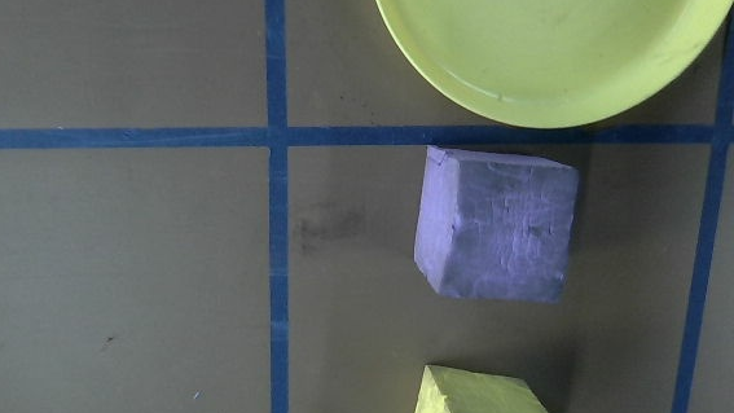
Report the depth value at the yellow plate.
301 millimeters

What's the minimum gripper opening that fits around the purple block?
74 millimeters

Camera distance of the purple block?
267 millimeters

What distance is there between the purple block at pixel (496, 211) and the yellow plate at pixel (536, 29)?
104 millimeters

